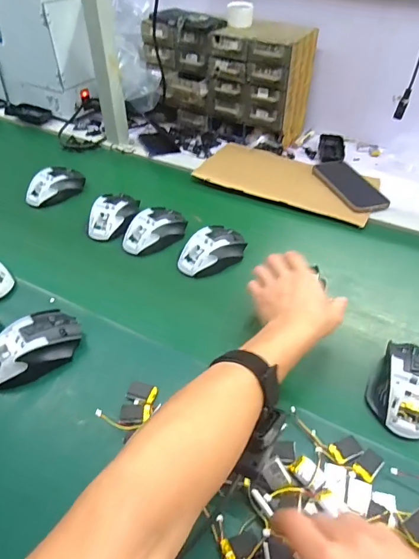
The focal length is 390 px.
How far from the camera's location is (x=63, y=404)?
0.444 metres

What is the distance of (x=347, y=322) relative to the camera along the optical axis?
1.741 feet

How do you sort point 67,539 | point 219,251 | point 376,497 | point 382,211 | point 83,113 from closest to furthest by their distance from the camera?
point 67,539 → point 376,497 → point 219,251 → point 382,211 → point 83,113

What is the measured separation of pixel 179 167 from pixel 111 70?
234mm

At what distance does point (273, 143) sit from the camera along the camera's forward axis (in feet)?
2.779

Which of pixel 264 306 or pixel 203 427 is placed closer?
pixel 203 427

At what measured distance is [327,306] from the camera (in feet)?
1.400

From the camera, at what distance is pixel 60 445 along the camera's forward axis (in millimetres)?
414

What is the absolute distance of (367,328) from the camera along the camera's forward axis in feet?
1.708

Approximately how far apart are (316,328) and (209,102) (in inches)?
26.35

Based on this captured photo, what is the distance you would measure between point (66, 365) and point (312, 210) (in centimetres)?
48.8

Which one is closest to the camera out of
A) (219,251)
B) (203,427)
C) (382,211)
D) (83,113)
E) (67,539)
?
(67,539)

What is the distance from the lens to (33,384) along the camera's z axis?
0.457m

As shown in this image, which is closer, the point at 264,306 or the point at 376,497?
the point at 376,497

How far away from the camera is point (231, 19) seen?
0.800 metres

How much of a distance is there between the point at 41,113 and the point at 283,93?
622 mm

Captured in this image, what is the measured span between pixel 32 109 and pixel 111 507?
3.473 ft

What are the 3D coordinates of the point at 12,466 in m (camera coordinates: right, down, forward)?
(-0.199, 0.189, 0.396)

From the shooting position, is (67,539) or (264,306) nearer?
(67,539)

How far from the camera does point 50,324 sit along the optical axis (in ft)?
1.581

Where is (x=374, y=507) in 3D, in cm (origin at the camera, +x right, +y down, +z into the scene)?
(14.9, 20.6, 35.4)

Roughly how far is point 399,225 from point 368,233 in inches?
2.53

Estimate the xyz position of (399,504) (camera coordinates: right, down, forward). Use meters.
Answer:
(0.178, 0.212, 0.368)
